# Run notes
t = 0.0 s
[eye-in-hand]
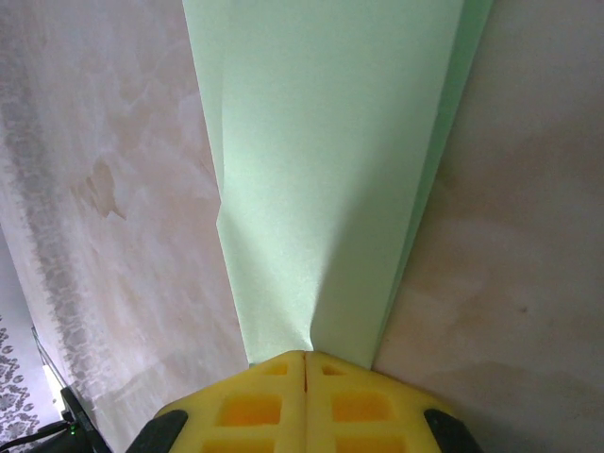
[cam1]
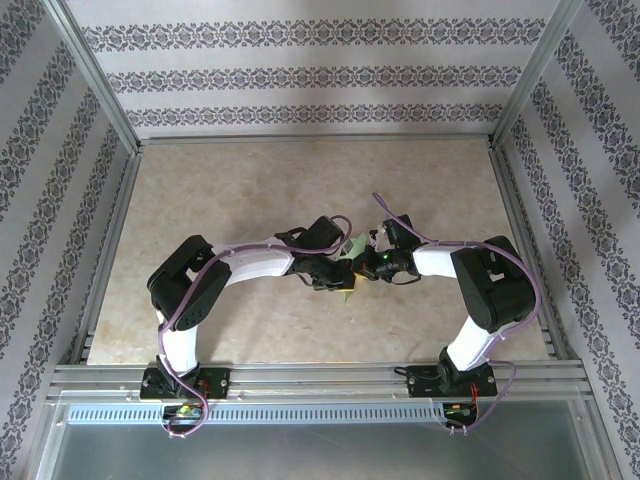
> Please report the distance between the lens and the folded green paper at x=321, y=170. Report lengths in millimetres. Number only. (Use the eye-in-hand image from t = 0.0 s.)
72
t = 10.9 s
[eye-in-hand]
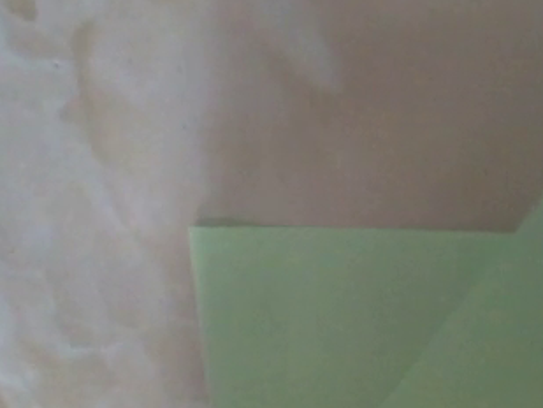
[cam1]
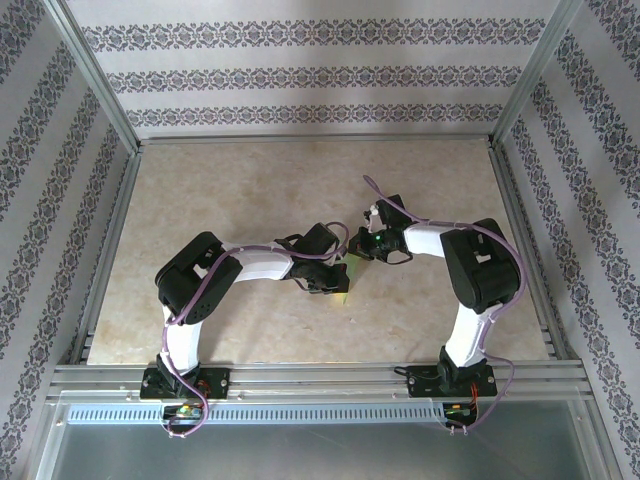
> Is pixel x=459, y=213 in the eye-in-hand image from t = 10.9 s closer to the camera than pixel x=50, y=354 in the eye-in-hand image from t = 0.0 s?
Yes.
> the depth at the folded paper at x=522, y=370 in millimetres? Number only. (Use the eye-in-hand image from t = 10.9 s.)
68
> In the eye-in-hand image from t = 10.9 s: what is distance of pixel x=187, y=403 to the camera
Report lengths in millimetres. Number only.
113
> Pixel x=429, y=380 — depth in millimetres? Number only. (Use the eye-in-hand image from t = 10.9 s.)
77
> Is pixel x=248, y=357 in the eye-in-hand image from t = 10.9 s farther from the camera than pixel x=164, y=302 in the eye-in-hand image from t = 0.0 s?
No.
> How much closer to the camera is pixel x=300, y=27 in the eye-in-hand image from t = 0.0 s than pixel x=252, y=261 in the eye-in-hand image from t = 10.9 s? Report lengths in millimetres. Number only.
32
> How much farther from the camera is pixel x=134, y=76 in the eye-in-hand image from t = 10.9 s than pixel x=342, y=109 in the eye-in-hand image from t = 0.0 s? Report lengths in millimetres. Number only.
47
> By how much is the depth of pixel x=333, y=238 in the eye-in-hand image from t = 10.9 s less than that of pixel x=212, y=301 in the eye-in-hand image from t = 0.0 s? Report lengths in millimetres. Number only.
38
